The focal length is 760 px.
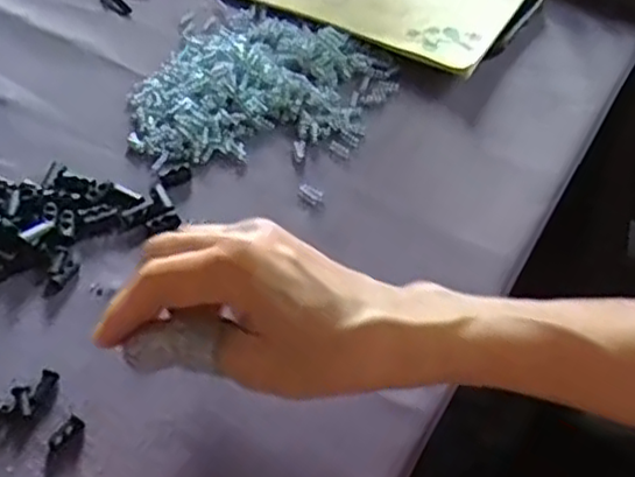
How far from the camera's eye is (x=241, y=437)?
0.349 meters

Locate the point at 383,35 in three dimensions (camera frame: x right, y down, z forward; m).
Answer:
(0.046, -0.141, 0.517)

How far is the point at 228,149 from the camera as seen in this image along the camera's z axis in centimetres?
45.9

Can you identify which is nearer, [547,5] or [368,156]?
[368,156]

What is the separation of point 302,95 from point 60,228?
167mm

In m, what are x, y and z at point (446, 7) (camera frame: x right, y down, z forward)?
(0.092, -0.165, 0.530)

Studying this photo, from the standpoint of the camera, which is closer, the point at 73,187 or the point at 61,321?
the point at 61,321

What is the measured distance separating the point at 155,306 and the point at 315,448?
0.101 meters

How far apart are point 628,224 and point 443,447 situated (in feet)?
1.320

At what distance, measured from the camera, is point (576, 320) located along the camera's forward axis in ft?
1.016

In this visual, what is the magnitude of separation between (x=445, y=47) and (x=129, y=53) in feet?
0.706

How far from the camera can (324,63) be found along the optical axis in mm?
501

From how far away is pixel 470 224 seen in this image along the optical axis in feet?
1.413

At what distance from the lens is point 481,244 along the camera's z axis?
424 millimetres

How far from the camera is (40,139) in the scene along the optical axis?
1.528ft

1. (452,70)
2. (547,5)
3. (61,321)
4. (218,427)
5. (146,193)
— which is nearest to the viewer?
(218,427)

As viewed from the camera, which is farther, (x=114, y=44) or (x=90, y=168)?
(x=114, y=44)

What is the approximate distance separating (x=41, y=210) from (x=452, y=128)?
25.0 centimetres

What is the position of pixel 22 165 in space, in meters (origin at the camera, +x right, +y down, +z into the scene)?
(-0.172, -0.043, 0.450)

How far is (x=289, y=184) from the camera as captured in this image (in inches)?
17.58

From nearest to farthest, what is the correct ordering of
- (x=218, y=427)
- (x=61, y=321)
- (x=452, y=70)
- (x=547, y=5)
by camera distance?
(x=218, y=427) < (x=61, y=321) < (x=452, y=70) < (x=547, y=5)

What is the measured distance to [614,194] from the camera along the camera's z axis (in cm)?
74.2

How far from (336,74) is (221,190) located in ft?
0.394
